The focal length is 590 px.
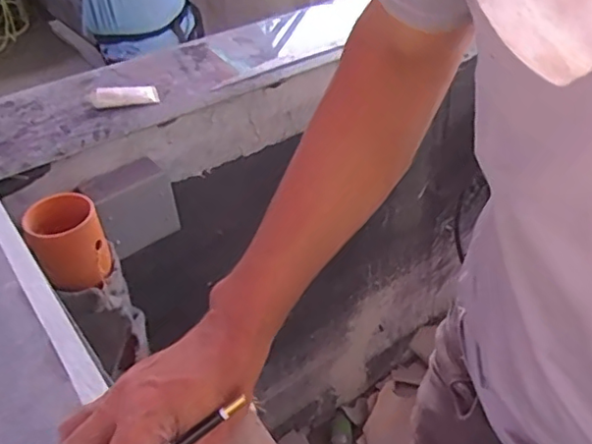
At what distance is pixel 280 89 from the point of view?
102.8 cm

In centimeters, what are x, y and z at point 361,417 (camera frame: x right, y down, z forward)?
(19.8, 59.0, 176.6)

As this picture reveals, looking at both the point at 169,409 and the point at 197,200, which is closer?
the point at 169,409

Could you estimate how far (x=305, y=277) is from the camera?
0.420 meters

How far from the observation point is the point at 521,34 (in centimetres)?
16.9

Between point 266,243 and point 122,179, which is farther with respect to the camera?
point 122,179

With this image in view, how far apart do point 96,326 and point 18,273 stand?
0.221 metres

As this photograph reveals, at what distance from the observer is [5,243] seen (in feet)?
2.076

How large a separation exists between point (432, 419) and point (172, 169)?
24.82 inches

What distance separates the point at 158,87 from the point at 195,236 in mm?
271

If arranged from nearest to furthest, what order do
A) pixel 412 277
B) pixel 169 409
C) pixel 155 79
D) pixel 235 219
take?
1. pixel 169 409
2. pixel 155 79
3. pixel 235 219
4. pixel 412 277

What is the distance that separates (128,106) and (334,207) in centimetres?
58.5

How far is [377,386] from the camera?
1854 mm

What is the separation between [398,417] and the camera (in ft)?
5.732

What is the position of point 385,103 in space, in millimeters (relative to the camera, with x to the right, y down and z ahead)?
(60, -79, 392)

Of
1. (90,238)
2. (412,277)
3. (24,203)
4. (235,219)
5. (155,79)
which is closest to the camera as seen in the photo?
(90,238)

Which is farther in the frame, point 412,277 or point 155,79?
point 412,277

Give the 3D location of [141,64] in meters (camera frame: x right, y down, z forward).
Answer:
(-0.256, -0.263, 0.997)

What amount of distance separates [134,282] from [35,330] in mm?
489

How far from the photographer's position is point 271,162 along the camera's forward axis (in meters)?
1.107

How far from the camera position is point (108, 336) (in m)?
0.813

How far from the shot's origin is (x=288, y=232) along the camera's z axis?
1.341 feet

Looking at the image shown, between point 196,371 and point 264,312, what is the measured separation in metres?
0.059
